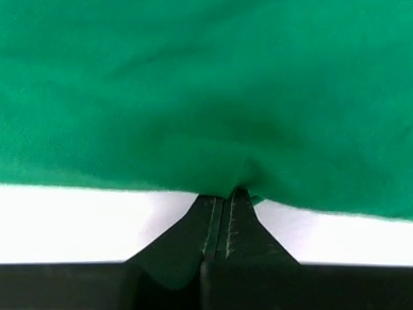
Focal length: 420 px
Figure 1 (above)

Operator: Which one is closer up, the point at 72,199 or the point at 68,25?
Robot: The point at 68,25
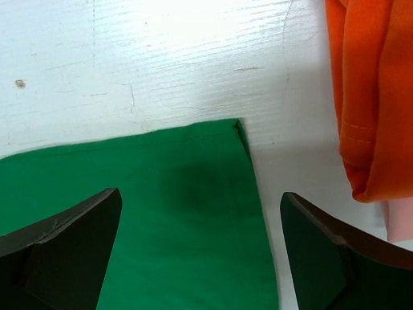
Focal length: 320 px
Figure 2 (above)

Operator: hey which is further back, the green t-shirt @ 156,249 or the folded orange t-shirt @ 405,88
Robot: The green t-shirt
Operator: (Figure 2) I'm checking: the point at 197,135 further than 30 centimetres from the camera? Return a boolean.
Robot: False
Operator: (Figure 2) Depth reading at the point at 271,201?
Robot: Approximately 19.3 centimetres
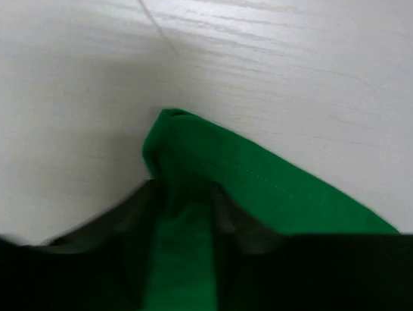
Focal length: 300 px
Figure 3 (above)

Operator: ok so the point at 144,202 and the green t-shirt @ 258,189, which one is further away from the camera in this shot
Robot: The green t-shirt @ 258,189
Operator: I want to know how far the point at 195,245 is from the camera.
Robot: Approximately 15.7 centimetres
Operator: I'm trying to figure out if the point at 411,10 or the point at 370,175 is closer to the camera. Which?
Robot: The point at 411,10
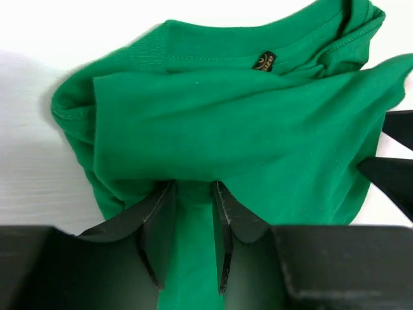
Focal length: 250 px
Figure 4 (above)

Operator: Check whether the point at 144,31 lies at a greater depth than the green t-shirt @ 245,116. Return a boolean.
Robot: False
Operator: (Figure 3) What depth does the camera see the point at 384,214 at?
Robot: Approximately 17.9 centimetres
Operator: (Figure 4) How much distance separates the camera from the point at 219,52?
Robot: Approximately 12.7 centimetres
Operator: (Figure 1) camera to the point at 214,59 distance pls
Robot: Approximately 13.6 centimetres
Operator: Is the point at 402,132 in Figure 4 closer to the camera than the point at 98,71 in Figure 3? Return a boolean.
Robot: False
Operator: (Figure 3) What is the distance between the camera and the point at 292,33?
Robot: Approximately 13.6 centimetres
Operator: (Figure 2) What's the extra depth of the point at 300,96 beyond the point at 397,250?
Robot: Approximately 9.1 centimetres
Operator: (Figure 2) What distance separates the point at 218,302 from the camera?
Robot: Approximately 22.4 centimetres
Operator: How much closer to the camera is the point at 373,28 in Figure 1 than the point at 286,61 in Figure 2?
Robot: 3.5 centimetres
